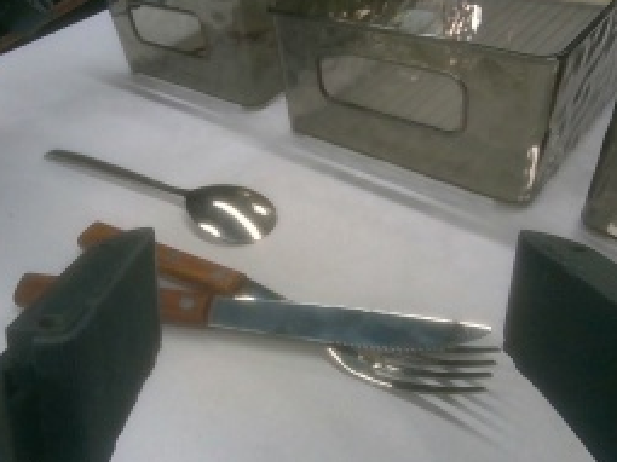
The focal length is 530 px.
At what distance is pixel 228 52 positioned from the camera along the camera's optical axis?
1.085ft

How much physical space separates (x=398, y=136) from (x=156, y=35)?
0.21 meters

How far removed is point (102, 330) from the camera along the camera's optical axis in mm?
70

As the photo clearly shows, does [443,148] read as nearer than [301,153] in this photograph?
Yes

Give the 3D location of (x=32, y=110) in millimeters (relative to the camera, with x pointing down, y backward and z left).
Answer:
(-94, -394, 213)

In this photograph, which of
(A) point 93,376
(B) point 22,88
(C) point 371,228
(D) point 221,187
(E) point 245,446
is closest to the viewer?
(A) point 93,376

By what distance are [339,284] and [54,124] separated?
0.26m

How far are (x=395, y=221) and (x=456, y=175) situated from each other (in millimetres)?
38

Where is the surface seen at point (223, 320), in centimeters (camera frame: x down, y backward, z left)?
(3.6, -21.1, 3.4)

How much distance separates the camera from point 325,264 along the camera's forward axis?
0.792ft

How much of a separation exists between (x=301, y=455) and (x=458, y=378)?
63 mm

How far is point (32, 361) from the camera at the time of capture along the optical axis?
61mm

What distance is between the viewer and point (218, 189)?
11.33 inches

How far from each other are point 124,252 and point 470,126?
193 millimetres

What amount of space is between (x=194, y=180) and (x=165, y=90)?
0.404 ft

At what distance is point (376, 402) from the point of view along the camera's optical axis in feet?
0.62

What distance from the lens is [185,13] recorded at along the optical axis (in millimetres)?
334

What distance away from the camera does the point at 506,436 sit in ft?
0.58

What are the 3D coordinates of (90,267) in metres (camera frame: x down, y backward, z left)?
(0.006, -0.080, 0.034)

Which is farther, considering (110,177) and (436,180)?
(110,177)

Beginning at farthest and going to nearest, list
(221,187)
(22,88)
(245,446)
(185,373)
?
(22,88) > (221,187) > (185,373) > (245,446)

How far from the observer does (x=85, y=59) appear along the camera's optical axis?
17.95 inches
